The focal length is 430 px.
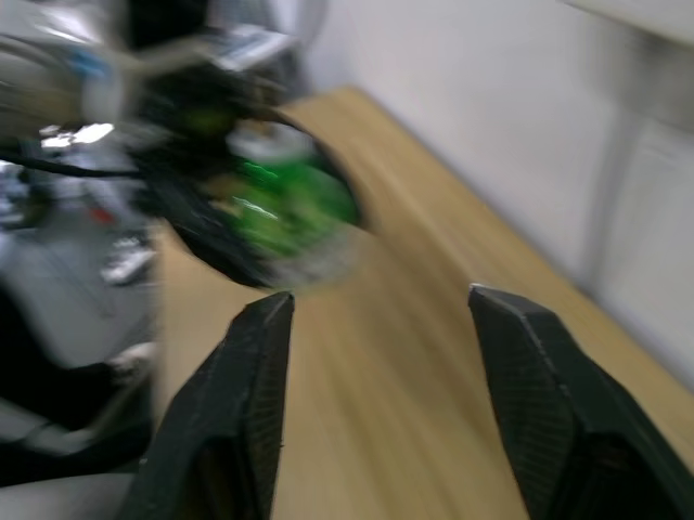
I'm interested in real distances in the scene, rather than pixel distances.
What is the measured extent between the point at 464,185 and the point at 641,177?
0.172 m

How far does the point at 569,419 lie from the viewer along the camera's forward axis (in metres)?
0.061

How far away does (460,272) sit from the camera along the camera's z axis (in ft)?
1.016

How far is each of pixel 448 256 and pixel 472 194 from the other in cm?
7.5

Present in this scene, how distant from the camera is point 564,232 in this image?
0.952ft

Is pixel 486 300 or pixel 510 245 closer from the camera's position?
pixel 486 300

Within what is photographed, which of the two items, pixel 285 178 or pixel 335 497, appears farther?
pixel 335 497

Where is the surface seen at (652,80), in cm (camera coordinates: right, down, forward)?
(13.3, -7.9, 18.4)

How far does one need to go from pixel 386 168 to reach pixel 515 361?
35.5 cm

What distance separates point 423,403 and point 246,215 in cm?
16.4

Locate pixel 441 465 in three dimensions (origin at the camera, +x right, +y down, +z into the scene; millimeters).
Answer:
(50, 110, 227)

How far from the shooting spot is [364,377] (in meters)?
0.269

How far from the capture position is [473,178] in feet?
1.251

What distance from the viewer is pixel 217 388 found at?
6.4cm

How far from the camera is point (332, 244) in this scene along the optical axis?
152 millimetres

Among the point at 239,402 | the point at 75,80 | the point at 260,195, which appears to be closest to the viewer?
the point at 239,402

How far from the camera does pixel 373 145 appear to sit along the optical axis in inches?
17.61

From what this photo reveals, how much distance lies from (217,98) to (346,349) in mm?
178

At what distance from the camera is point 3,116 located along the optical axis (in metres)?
0.200

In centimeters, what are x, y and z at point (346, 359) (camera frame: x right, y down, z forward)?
(-0.2, 6.5, 28.0)

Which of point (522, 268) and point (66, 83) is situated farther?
point (522, 268)

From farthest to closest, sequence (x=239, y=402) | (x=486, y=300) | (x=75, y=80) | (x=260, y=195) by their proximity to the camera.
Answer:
(x=75, y=80), (x=260, y=195), (x=486, y=300), (x=239, y=402)

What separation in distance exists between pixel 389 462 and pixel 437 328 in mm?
90
